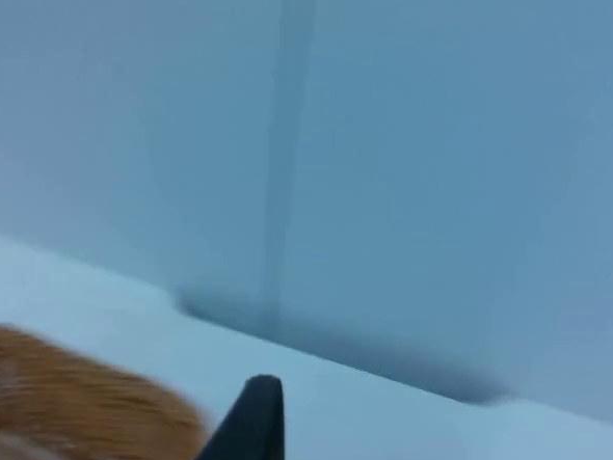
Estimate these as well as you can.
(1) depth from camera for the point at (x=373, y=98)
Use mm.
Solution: Around 512 millimetres
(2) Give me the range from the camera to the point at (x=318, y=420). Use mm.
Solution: Around 647 millimetres
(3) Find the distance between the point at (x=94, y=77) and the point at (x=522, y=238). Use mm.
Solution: Around 409 millimetres
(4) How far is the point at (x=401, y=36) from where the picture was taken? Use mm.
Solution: Around 473 millimetres
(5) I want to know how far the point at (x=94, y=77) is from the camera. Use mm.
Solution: Around 586 millimetres
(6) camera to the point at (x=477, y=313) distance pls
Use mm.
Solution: Around 630 millimetres
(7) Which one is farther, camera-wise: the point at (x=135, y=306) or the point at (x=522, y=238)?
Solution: The point at (x=135, y=306)
